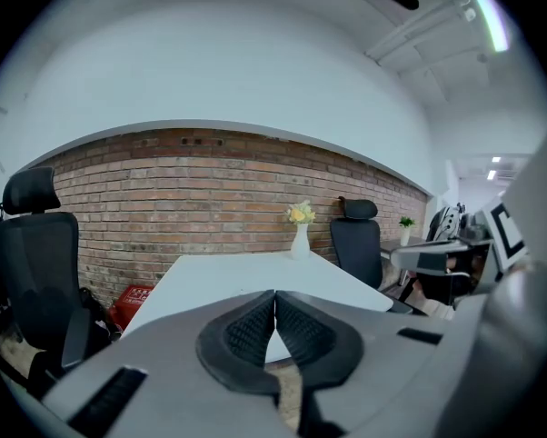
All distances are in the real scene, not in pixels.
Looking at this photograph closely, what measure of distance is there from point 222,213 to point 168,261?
0.432 meters

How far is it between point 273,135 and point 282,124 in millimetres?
89

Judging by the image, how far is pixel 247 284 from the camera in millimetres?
483

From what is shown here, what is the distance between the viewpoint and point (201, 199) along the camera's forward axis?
0.691m

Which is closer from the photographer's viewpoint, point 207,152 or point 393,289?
point 207,152

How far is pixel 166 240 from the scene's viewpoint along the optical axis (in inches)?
25.69

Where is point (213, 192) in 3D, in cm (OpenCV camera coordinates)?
(-32.2, -14.7, 70.6)

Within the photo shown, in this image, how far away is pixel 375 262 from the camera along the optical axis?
86.7cm

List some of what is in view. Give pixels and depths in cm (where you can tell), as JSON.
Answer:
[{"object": "ceiling light strip", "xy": [488, 18]}, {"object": "brick wall", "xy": [209, 200], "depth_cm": 70.3}]

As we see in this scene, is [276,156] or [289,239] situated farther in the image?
[289,239]

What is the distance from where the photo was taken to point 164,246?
2.138 feet

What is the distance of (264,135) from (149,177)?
0.697 meters

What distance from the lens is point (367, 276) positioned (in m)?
0.815

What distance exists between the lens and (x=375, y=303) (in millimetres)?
355

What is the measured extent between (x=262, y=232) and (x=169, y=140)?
752 mm

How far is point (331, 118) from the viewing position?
711 millimetres

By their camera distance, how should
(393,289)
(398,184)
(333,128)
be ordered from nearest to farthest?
(333,128)
(398,184)
(393,289)

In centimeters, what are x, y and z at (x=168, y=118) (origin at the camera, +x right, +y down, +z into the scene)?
(-48.7, -47.3, 46.7)
